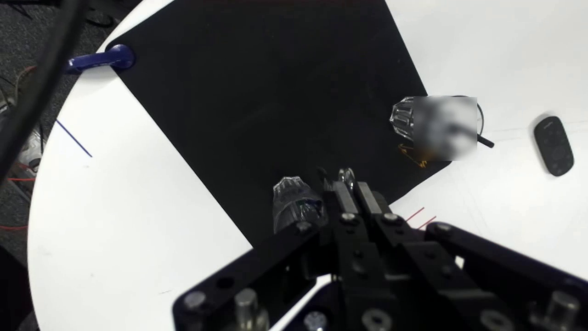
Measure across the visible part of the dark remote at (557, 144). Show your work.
Physical span ≈ 5.2 cm
Edges: (540, 151), (568, 141)
Span in pixels = √((568 − 540)² + (151 − 141)²) = 30 px
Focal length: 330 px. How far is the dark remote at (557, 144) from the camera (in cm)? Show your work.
Depth = focal length × physical span ÷ span in pixels = 330 × 5.2 ÷ 30 = 57.2 cm
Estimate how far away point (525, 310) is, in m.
0.102
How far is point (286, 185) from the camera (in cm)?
49.0
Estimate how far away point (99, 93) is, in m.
0.455
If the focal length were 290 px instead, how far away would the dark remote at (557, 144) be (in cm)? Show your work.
Depth = focal length × physical span ÷ span in pixels = 290 × 5.2 ÷ 30 = 50.3 cm
